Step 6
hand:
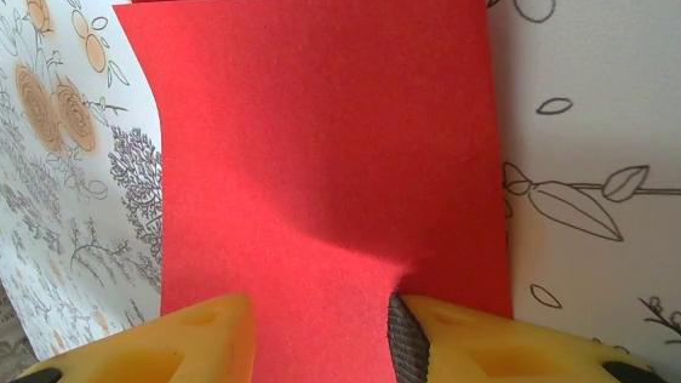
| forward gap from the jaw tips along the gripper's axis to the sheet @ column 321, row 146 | 0.009 m |
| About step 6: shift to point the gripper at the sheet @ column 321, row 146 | 0.002 m to the left, 0.032 m up |
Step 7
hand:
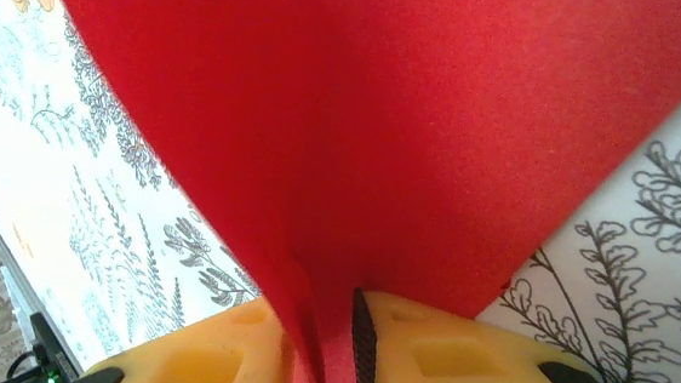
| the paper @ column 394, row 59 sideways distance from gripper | 0.009 m to the right |
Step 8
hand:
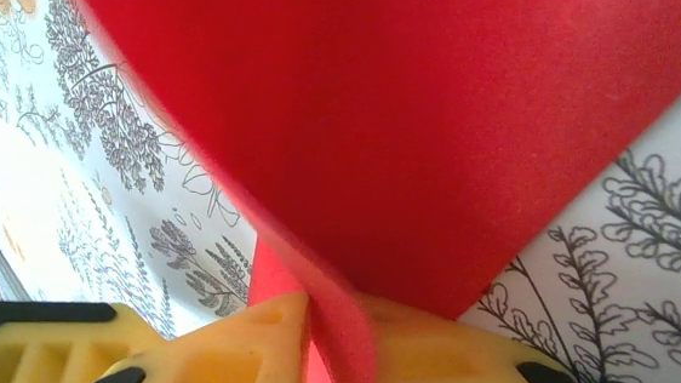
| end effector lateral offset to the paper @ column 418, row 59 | 0.012 m to the right |
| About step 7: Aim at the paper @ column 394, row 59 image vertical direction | Up |
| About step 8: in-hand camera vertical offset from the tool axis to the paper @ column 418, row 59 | 0.053 m up |
